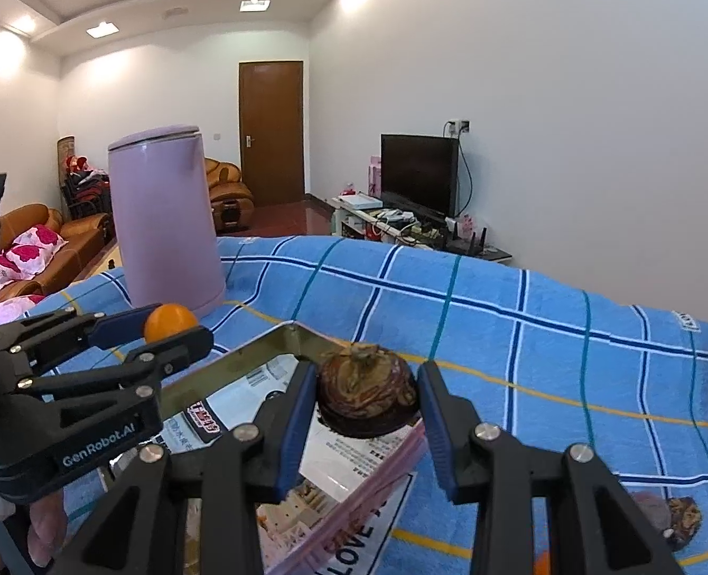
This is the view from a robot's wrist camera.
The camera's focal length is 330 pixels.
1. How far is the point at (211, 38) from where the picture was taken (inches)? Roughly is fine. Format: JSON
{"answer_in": 118}
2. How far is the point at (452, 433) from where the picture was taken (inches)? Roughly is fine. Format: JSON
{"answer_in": 3}
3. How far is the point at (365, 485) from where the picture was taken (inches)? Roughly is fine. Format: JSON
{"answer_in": 6}
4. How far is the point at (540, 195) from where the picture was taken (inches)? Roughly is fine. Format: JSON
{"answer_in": 50}
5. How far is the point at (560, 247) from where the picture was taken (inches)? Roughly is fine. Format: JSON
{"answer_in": 48}
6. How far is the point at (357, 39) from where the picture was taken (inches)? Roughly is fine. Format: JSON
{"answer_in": 95}
